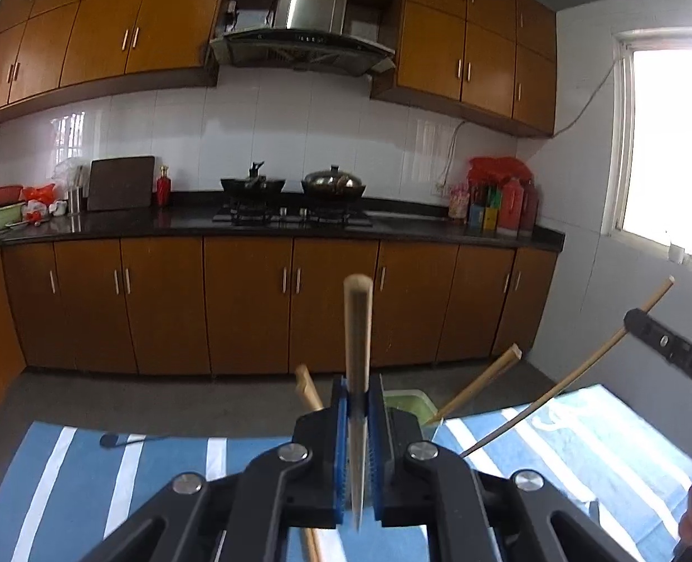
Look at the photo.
### Range to the surface at x=244, y=329? Give it in feet. Return JSON.
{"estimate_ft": 4.8}

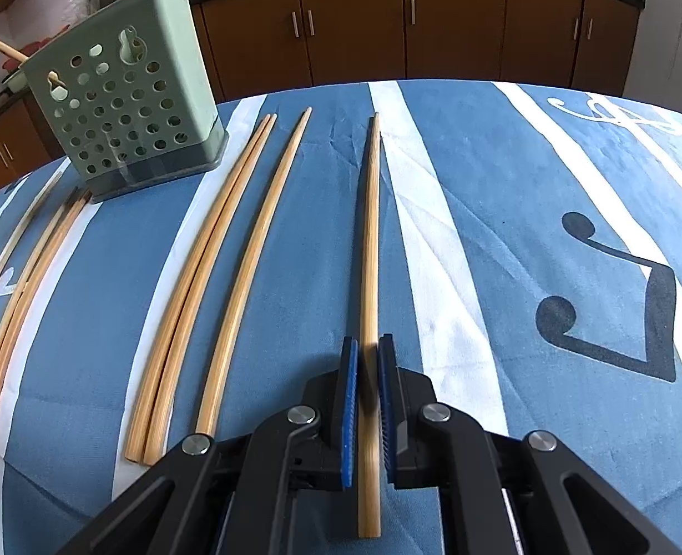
### Range to the surface at x=461, y=254? Give it in feet. Return JSON.
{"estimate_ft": 0.5}

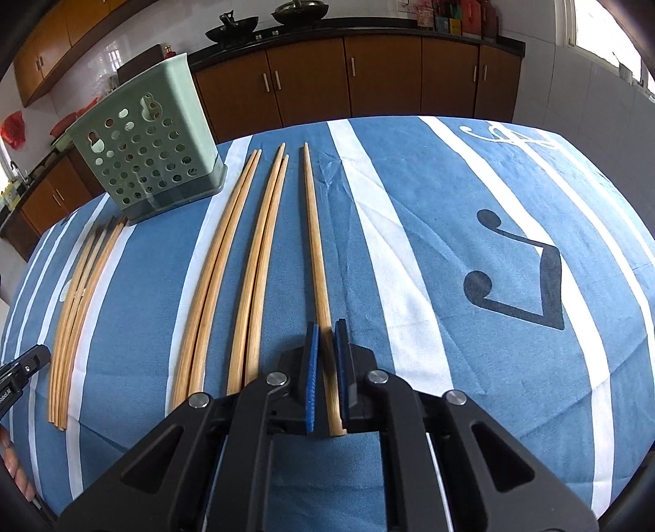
### Range to the tablecloth at x=491, y=229? Give it in feet. Return JSON.
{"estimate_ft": 0.5}

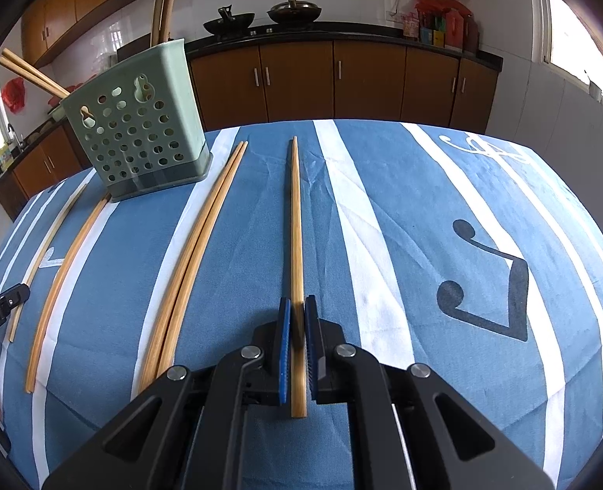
### Range to the chopstick at x=295, y=234? Give it in feet. Return JSON.
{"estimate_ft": 0.5}

